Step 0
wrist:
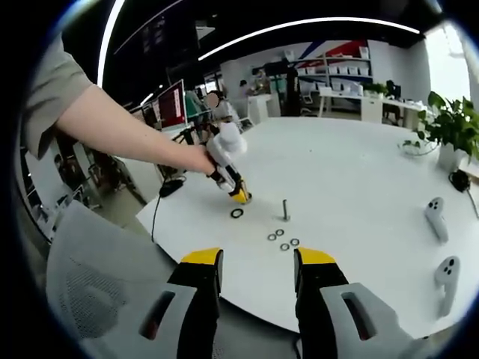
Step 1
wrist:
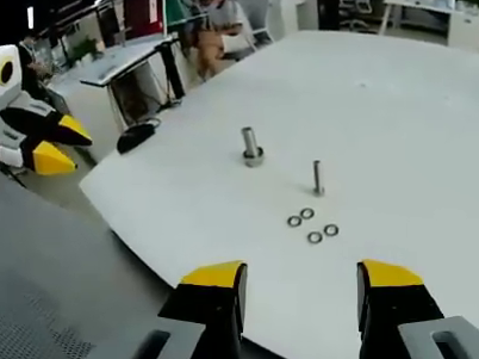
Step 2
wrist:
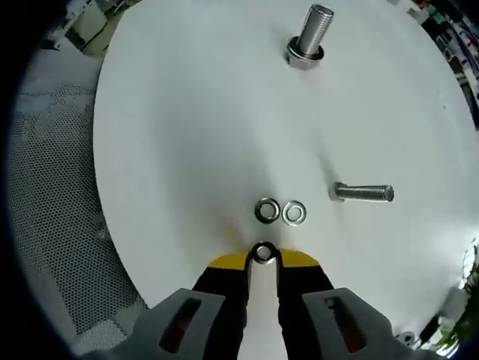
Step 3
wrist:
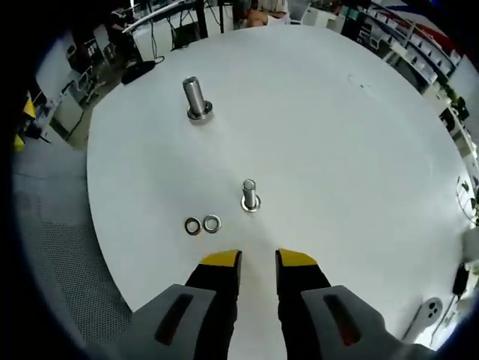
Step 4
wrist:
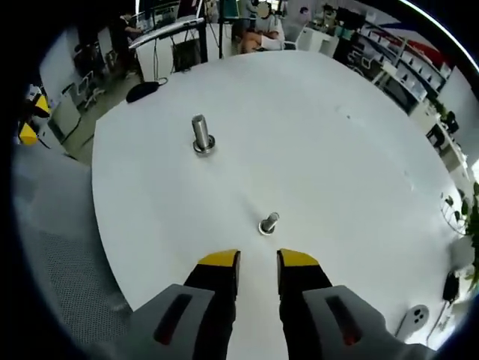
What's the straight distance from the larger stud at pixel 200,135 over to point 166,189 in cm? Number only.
9.3
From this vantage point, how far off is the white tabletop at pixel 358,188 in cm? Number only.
23.1
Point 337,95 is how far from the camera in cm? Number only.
38.4
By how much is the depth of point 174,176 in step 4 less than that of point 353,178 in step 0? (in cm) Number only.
18.8
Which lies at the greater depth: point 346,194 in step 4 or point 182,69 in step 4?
point 182,69 in step 4
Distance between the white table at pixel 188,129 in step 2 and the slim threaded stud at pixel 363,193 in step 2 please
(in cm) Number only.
13.3
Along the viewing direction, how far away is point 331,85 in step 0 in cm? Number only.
393.6
